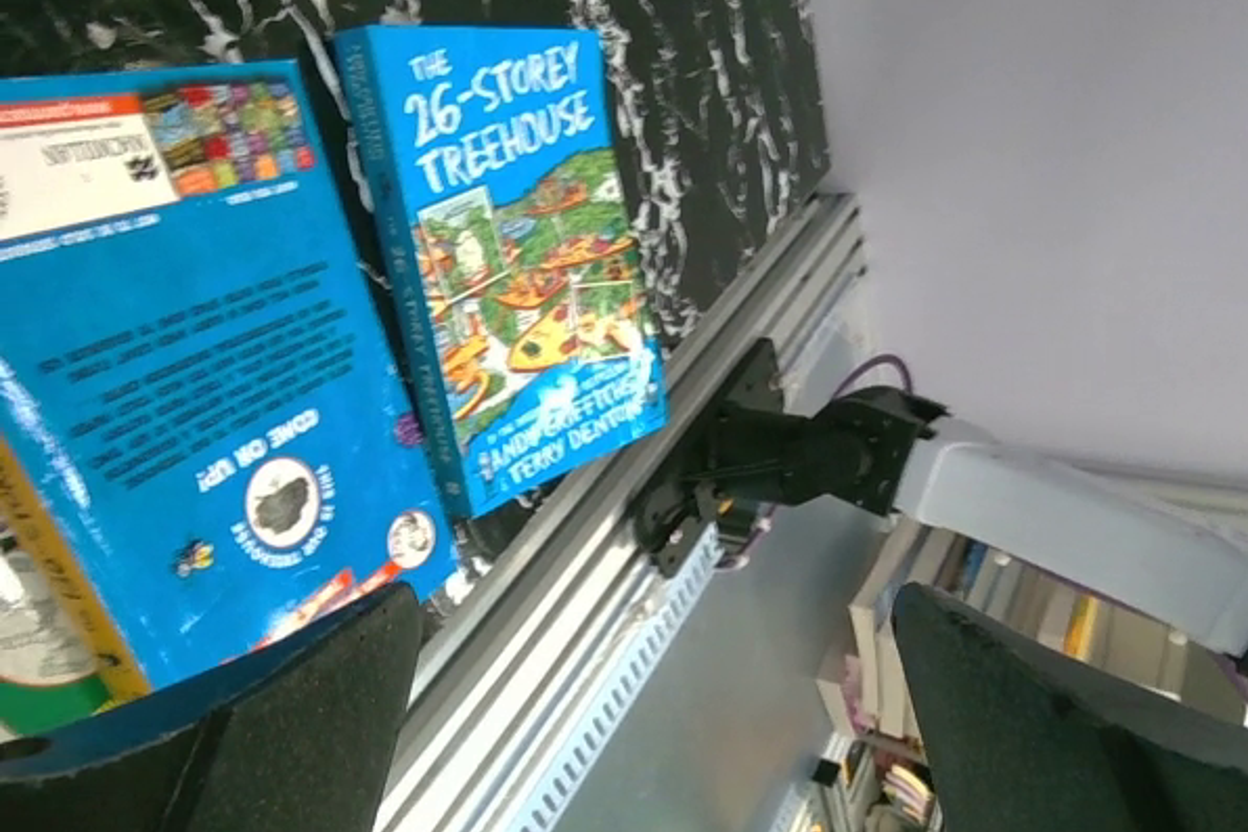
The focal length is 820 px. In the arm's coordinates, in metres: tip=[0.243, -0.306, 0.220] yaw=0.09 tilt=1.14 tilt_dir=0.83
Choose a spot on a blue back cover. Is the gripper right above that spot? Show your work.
Blue back cover: pixel (206, 420)
Spot straight below the gripper: (180, 486)
Gap right in the picture ≈ 0.011 m
Gap up in the picture ≈ 0.017 m
Picture right, in the arm's axes = (cos(yaw), sin(yaw)) = (cos(0.09), sin(0.09)) = (0.996, 0.090)
Picture up, in the arm's axes = (-sin(yaw), cos(yaw)) = (-0.090, 0.996)
Move = gap right × picture right + gap up × picture up = 0.011 × (0.996, 0.090) + 0.017 × (-0.090, 0.996) = (0.009, 0.018) m
New position = tip + move = (0.243, -0.306) + (0.009, 0.018) = (0.252, -0.288) m
Distance to move = √(0.009² + 0.018²) = 0.02012 m
Lined up (within 0.02 m)? 0.02012 ≥ 0.02, so no
